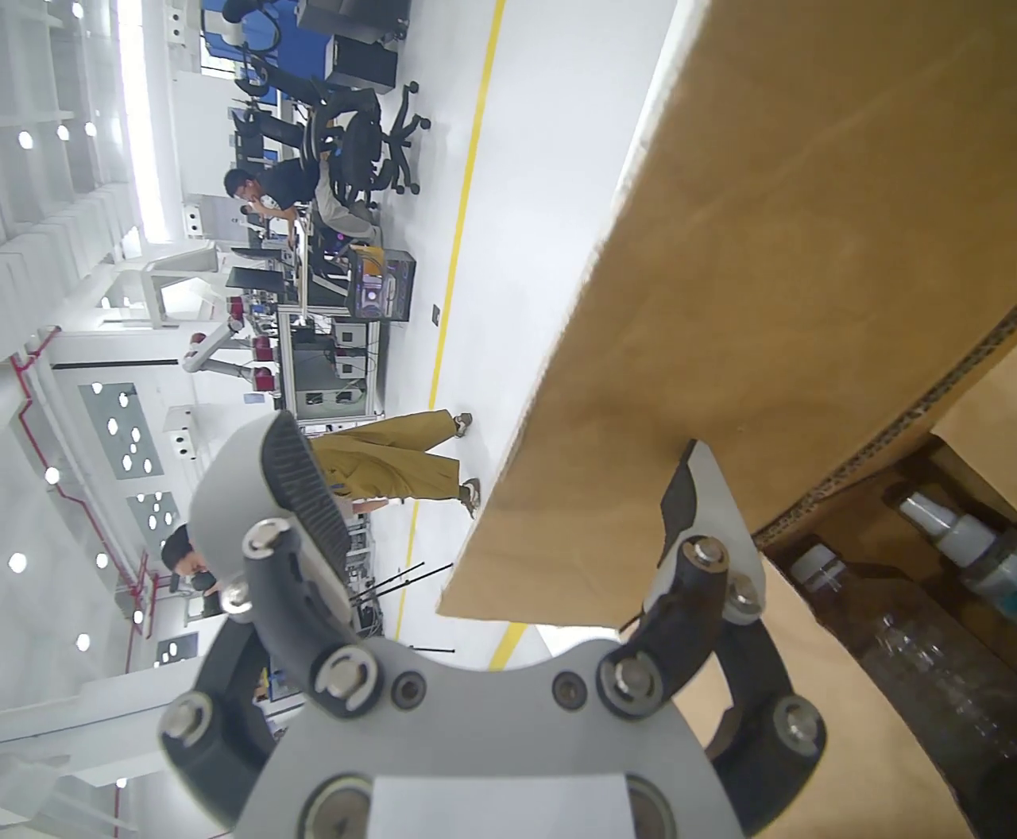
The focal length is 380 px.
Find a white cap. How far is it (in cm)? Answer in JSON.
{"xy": [817, 558], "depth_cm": 23.7}
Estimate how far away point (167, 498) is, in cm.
553.9
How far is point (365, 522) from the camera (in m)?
5.00
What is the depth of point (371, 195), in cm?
337.4
